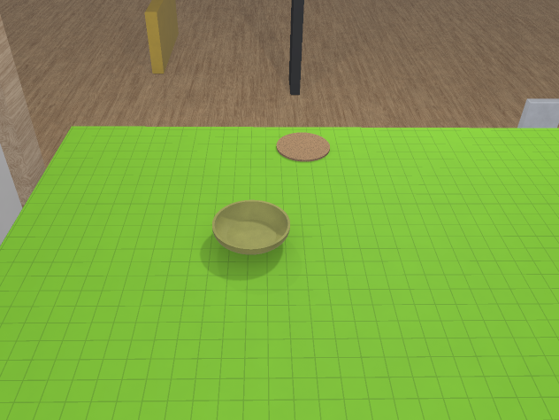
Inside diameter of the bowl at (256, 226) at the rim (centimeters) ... 10.4
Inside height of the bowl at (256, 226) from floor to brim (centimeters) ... 2.2
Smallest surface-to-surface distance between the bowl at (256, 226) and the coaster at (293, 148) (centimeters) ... 17.0
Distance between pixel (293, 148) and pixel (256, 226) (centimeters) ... 23.7
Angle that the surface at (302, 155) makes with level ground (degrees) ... 2
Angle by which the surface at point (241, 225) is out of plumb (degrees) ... 88
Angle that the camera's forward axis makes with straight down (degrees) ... 53
